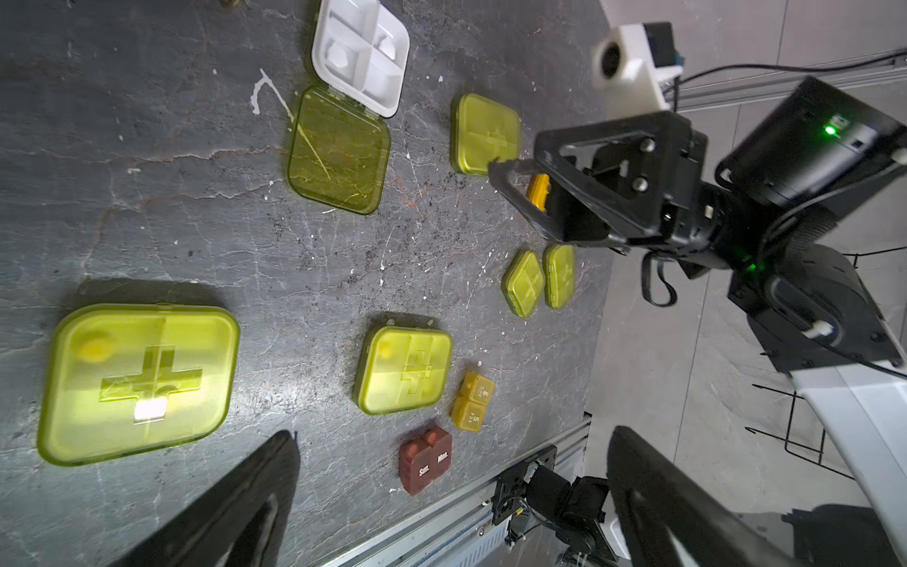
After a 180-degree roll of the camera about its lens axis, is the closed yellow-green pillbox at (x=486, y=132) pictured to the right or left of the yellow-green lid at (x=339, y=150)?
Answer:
left
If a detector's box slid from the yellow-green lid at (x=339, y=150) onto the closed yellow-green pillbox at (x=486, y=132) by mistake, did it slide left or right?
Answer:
right
